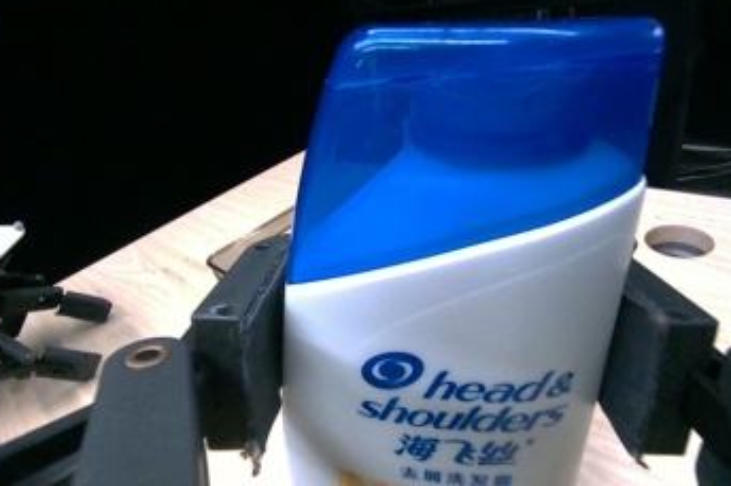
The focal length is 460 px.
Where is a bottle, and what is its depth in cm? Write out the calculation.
Location: (466, 296)
Edges: (294, 227), (625, 273)
Size in the image = √((625 − 294)² + (273 − 227)²) = 334 px
Physical size ≈ 5.2 cm
Distance = focal length × physical size ÷ size in the image = 460 × 5.2 ÷ 334 = 7.2 cm
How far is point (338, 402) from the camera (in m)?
0.077
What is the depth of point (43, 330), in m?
0.454
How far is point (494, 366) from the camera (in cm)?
7.0
